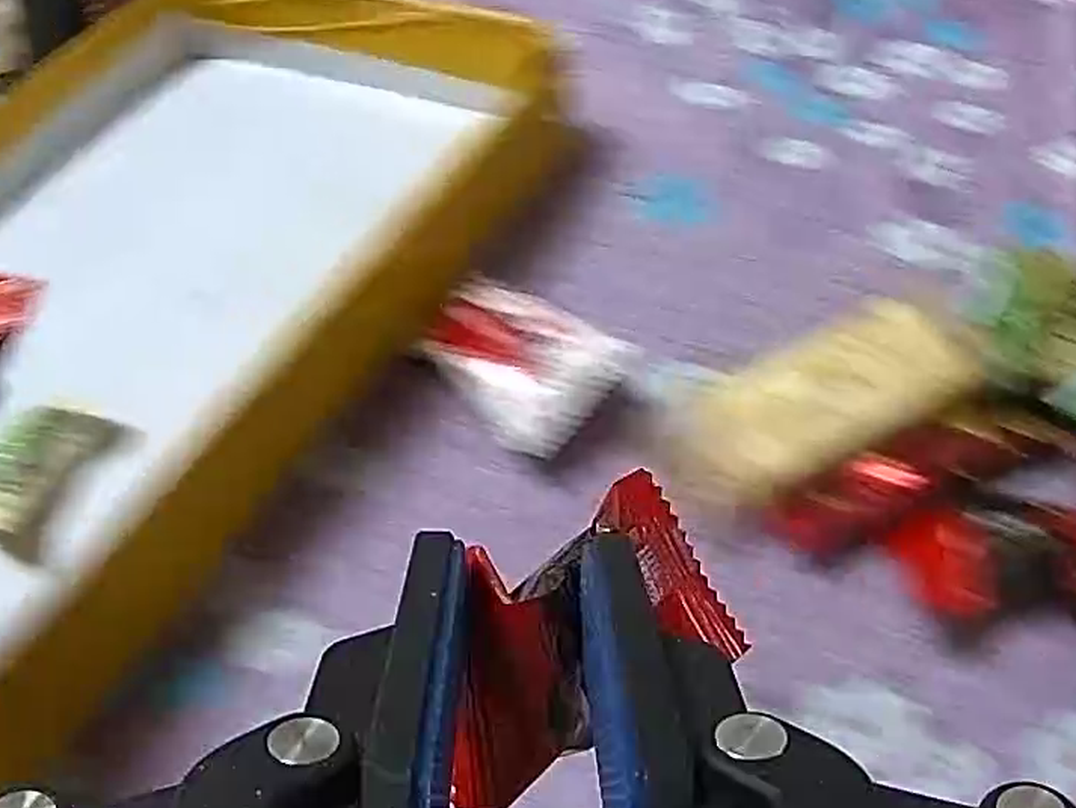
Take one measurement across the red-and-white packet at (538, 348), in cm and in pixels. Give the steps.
True size: about 3.7 cm
Edges: (471, 407), (576, 316)
Size in pixels = sqrt((576 - 471)^2 + (407 - 316)^2) = 139 px
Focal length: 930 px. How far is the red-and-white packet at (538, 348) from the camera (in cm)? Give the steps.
Depth = focal length * true size / size in pixels = 930 * 3.7 / 139 = 24.8 cm
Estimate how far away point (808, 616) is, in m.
0.198
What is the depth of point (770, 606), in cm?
20.1
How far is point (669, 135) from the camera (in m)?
0.335
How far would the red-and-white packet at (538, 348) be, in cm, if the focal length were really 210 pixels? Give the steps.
Depth = focal length * true size / size in pixels = 210 * 3.7 / 139 = 5.6 cm
